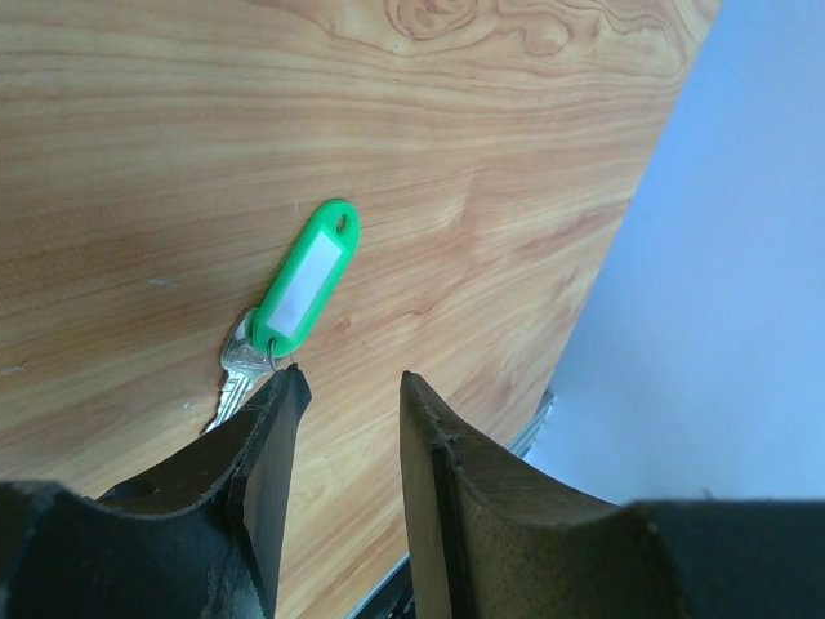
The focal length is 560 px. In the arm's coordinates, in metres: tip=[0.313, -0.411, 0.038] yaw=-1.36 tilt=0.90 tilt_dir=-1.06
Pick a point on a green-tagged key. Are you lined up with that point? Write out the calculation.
Green-tagged key: at (282, 321)
Where the gripper would land if lowered vertically: (287, 345)
Offset right in the image ≈ -0.001 m
Offset up in the image ≈ 0.009 m
Image right, in the arm's axes = (cos(yaw), sin(yaw)) = (cos(-1.36), sin(-1.36)) = (0.209, -0.978)
Image up, in the arm's axes = (-sin(yaw), cos(yaw)) = (0.978, 0.209)
Move = offset right * image right + offset up * image up = -0.001 * (0.209, -0.978) + 0.009 * (0.978, 0.209) = (0.009, 0.003) m
Goal = tip + move = (0.313, -0.411) + (0.009, 0.003) = (0.322, -0.408) m
Length of the move = sqrt(0.009^2 + 0.003^2) = 0.009 m
Lined up (within 0.02 m)? 0.009 < 0.02, so yes
